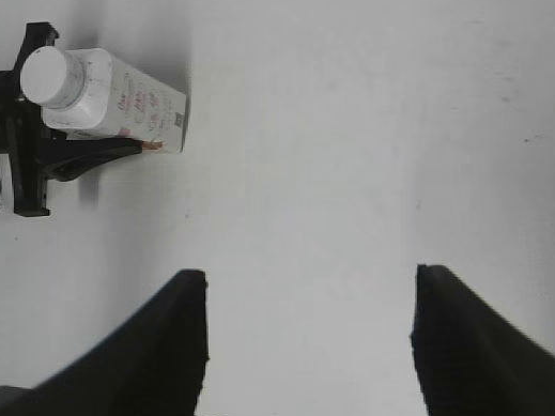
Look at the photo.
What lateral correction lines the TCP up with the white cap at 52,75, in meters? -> Left 0.161 meters.
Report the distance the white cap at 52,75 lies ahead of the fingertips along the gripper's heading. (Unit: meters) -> Around 0.246 meters.
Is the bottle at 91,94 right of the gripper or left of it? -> Left.
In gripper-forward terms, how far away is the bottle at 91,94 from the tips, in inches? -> Around 9.8 inches.
